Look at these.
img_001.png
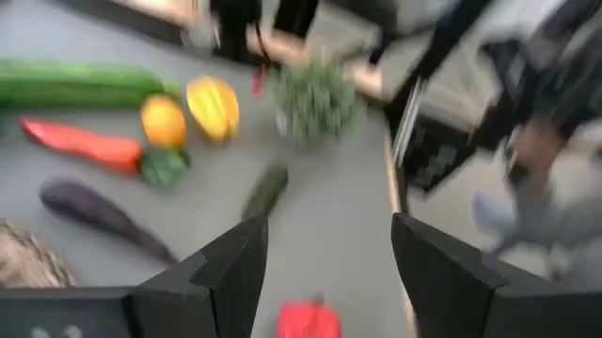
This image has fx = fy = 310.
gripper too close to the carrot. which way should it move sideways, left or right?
Right

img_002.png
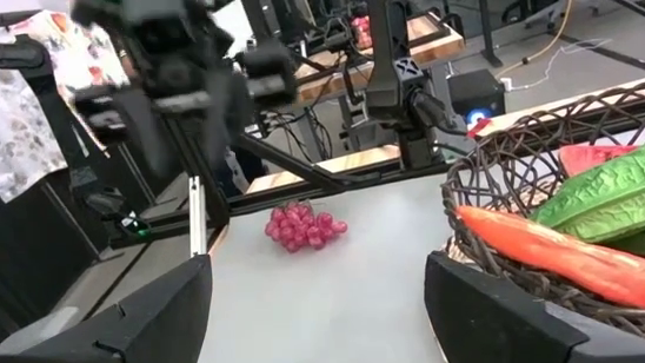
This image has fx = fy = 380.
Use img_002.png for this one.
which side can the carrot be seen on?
Right

